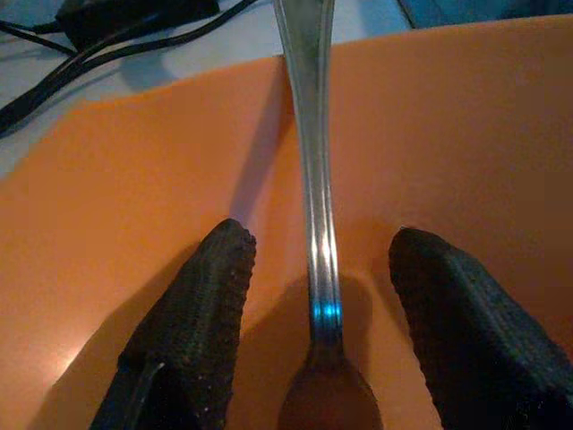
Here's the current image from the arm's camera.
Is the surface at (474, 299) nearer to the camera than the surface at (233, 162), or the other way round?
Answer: surface at (474, 299)
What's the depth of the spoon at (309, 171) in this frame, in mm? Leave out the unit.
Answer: 100
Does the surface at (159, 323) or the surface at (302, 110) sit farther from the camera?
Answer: surface at (302, 110)
